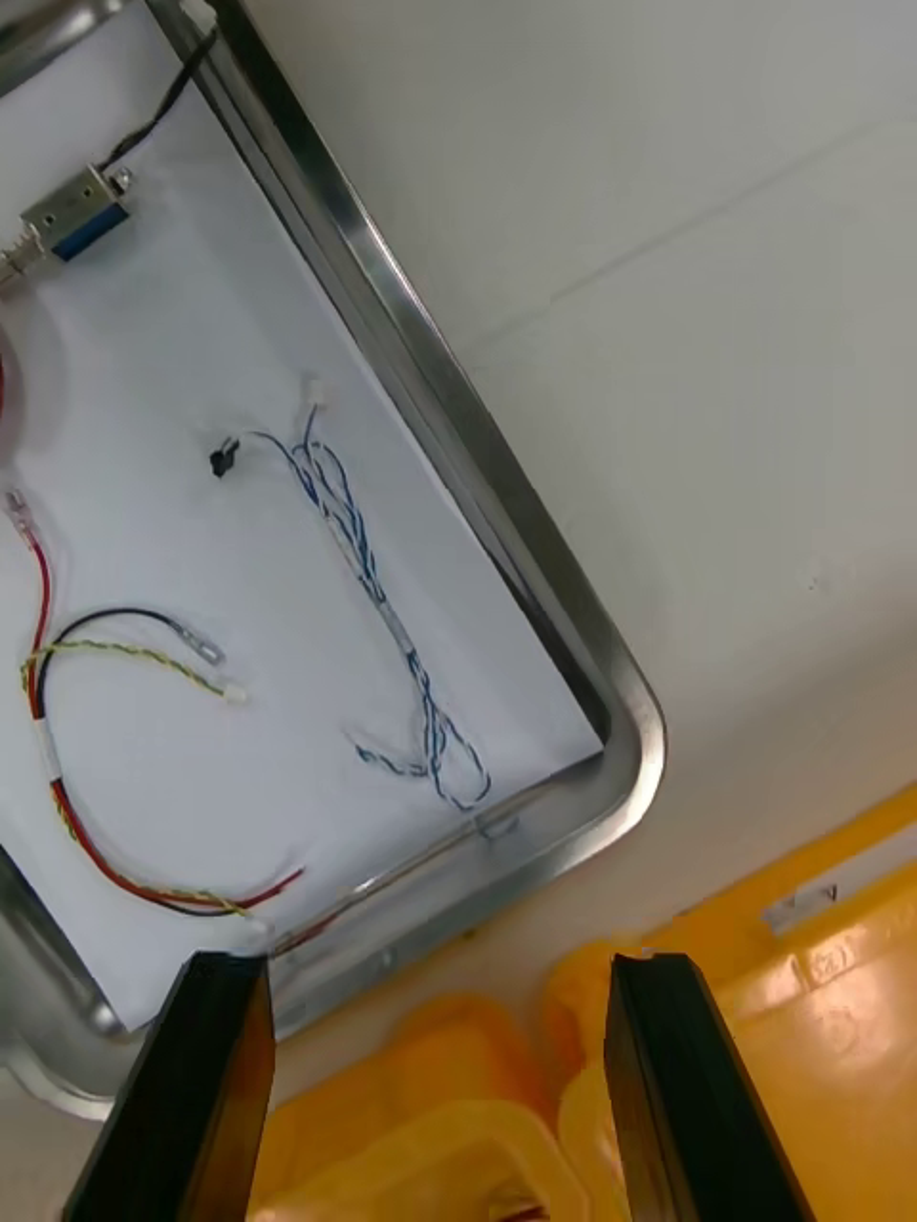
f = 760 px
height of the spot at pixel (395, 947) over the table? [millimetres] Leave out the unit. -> 32
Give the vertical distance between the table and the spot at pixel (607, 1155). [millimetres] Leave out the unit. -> 66
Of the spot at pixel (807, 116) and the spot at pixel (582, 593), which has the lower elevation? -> spot at pixel (807, 116)
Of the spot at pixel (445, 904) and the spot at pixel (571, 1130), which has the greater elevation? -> spot at pixel (571, 1130)
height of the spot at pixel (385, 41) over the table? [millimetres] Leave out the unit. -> 0
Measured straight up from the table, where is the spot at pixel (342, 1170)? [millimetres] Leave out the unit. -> 68
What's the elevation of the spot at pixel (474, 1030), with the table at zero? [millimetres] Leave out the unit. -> 18
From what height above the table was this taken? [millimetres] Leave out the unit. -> 275
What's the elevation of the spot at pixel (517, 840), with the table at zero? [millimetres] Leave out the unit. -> 20
